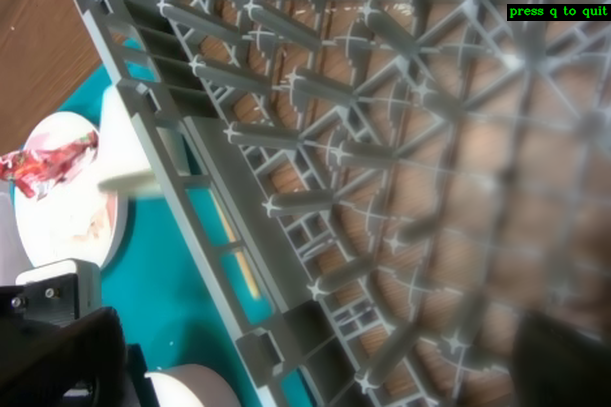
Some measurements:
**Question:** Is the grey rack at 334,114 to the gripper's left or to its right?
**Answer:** In this image, the grey rack at 334,114 sits on the gripper's right.

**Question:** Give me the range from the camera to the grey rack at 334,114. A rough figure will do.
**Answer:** Along the camera's viewing axis, the grey rack at 334,114 is 12 inches out.

